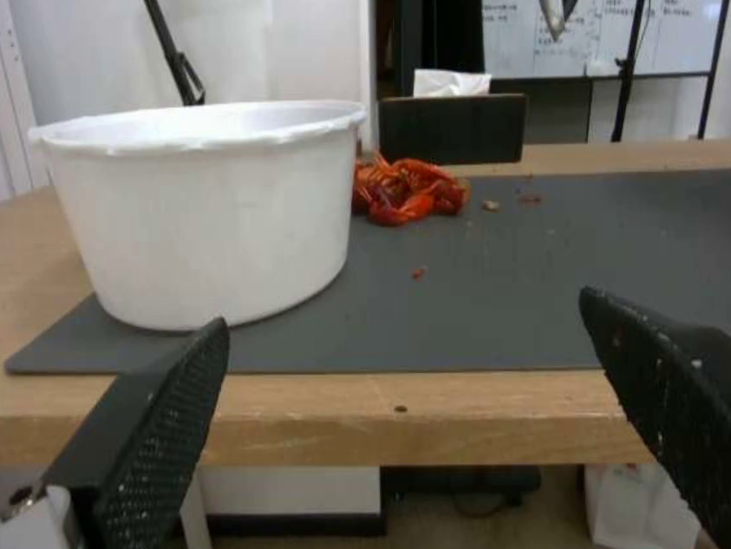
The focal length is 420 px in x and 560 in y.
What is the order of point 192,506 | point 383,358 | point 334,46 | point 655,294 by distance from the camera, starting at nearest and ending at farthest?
1. point 383,358
2. point 655,294
3. point 334,46
4. point 192,506

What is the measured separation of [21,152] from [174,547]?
792 mm

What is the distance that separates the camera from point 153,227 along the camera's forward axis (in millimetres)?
232

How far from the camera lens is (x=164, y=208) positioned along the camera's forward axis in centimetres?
23.0

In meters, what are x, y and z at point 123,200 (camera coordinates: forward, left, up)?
(0.225, 0.132, 0.030)

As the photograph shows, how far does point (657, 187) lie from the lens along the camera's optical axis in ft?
1.702

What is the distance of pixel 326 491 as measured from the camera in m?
1.066

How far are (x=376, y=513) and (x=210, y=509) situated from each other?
437mm

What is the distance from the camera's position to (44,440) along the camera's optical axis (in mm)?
204

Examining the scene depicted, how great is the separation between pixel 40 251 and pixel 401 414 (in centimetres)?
39.9

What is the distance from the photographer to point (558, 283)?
0.306 m

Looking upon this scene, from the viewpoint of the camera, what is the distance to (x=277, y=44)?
76.7cm

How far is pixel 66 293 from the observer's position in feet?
1.044

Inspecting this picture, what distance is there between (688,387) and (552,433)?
12.7 cm

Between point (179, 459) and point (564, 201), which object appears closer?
point (179, 459)

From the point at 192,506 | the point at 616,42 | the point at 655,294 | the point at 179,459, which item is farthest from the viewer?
the point at 616,42

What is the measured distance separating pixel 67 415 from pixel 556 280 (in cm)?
31.0

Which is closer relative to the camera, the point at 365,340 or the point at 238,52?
the point at 365,340

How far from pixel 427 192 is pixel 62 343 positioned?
1.099ft

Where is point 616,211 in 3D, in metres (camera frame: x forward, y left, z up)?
(0.445, -0.267, 0.051)

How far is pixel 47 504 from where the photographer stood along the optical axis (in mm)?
60

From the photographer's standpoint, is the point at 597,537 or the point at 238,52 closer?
the point at 238,52

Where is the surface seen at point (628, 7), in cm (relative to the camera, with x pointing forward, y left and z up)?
(212.0, -133.6, 102.2)
